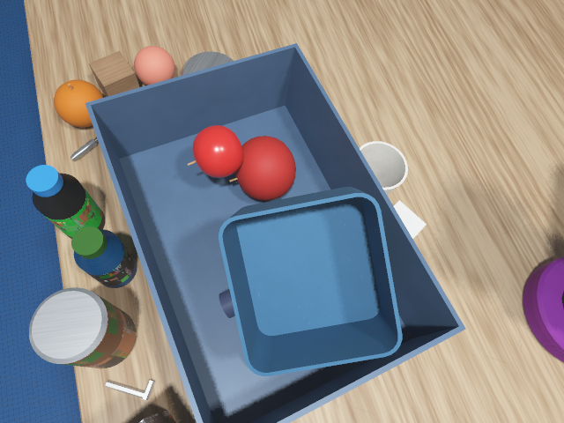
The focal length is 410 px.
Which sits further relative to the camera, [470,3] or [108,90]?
[470,3]

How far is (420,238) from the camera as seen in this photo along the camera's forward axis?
22.09 inches

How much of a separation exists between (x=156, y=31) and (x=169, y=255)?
0.373 m

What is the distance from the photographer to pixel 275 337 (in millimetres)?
425

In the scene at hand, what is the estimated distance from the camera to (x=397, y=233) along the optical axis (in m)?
0.442

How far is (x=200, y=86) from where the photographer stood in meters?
0.502

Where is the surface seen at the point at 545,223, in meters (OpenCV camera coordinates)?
(0.378, 0.017, 0.590)

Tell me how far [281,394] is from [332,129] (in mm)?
314

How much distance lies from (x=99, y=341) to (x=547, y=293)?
0.512 meters

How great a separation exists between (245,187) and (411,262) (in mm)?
214

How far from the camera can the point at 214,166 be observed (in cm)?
46.0

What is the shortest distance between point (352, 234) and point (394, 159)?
0.158 meters

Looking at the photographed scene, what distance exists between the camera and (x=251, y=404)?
459mm

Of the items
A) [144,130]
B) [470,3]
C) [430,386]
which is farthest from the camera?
[470,3]

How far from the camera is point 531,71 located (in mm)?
702

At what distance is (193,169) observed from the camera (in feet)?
1.850

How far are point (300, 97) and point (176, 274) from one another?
0.925ft

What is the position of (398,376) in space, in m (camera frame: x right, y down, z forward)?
(0.139, 0.196, 0.489)

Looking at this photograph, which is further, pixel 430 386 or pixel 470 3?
pixel 470 3

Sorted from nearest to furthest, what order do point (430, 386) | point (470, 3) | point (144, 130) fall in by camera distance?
point (430, 386) < point (144, 130) < point (470, 3)

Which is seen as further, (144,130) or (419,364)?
(144,130)

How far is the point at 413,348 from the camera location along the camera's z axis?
1.305 feet

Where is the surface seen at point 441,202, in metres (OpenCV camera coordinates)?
(0.226, -0.013, 0.586)
